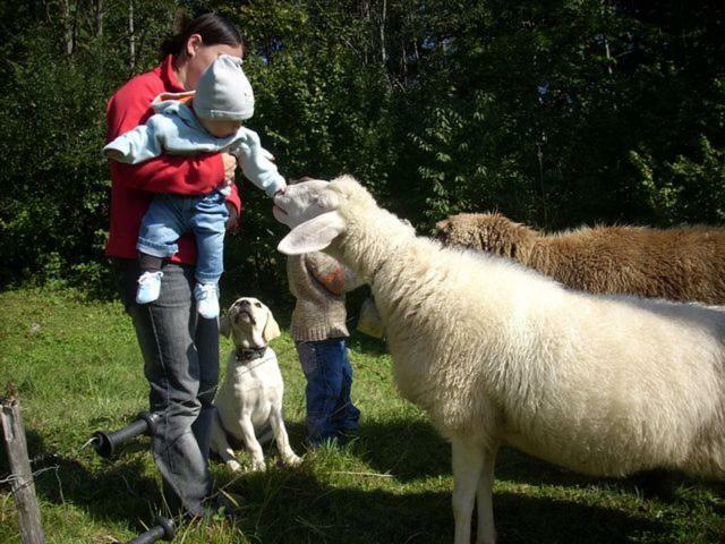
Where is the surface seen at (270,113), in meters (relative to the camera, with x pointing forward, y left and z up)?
(11.76, 1.66, 2.84)

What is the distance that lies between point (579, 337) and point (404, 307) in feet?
2.98

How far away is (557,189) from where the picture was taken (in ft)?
37.0

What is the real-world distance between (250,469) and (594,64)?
35.3 feet

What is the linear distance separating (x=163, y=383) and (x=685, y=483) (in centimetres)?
360

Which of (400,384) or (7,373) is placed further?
(7,373)

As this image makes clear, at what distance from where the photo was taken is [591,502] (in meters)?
4.28

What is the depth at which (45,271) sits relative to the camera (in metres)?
13.7

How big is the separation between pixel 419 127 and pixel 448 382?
9.12 m

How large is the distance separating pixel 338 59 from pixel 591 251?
9.13 meters

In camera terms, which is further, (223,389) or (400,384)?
(223,389)

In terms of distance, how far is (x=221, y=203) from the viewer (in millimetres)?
3391

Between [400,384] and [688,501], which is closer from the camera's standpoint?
[400,384]

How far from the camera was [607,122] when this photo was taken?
1152 cm

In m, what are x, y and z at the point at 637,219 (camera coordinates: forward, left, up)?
(9.48, -3.98, 0.76)

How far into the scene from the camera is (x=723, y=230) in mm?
4715

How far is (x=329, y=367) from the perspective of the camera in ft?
15.8

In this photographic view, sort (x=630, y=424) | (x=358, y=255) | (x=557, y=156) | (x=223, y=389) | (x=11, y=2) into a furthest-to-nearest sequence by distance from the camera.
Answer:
1. (x=11, y=2)
2. (x=557, y=156)
3. (x=223, y=389)
4. (x=358, y=255)
5. (x=630, y=424)

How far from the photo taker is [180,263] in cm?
330

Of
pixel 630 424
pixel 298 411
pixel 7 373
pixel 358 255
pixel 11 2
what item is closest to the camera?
pixel 630 424

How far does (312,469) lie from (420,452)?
3.72ft

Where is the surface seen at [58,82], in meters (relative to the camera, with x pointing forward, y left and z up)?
(13.06, 6.07, 3.78)

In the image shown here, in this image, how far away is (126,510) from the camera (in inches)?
150
